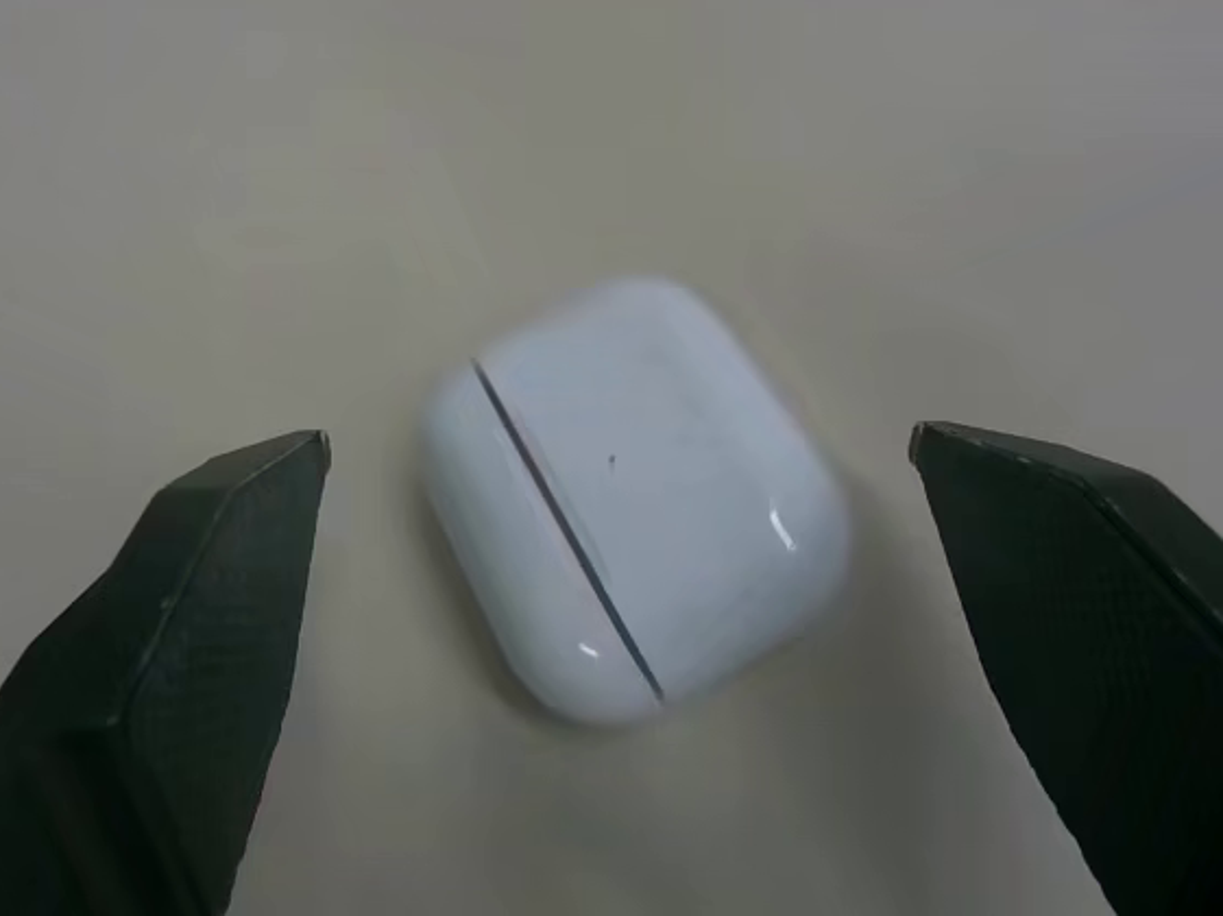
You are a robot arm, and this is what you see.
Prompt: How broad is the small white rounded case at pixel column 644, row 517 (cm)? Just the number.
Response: 4.2

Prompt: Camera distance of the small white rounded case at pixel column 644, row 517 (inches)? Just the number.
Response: 3.8

